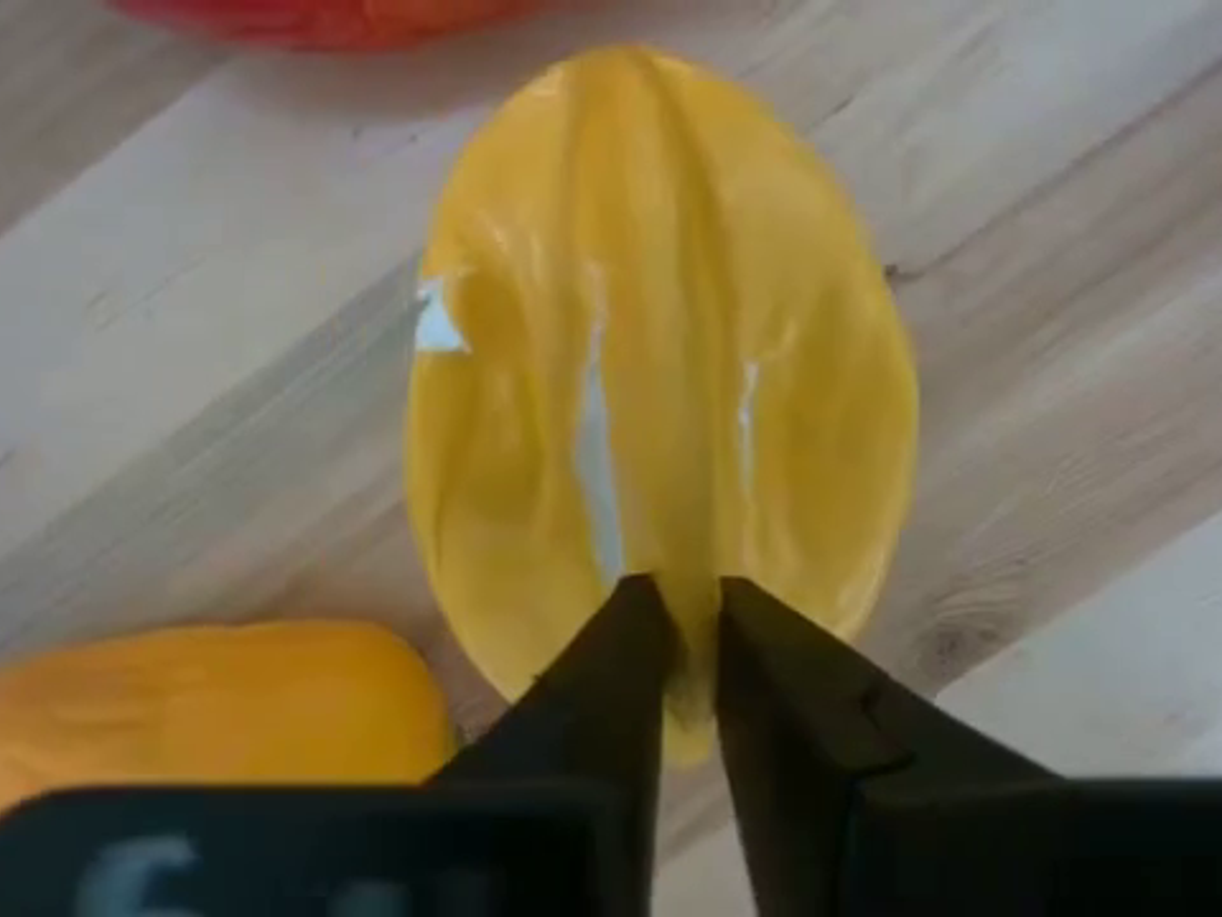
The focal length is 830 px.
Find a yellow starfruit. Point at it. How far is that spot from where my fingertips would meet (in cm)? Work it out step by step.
Where the fingertips would meet: pixel (692, 611), depth ≈ 11.0 cm
Yellow starfruit: pixel (663, 383), depth ≈ 10.6 cm
Forward = object depth − fingertip depth = 10.6 − 11.0 = -0.4 cm
Right of the fingertips ≈ -0.4 cm
Down from the fingertips ≈ -3.0 cm
Distance = √(forward² + right² + down²) = √((-0.4)² + (-0.4)² + (-3.0)²) = 3.1 cm
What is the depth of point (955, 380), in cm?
16.2
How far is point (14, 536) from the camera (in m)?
0.157
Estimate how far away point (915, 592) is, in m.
0.171
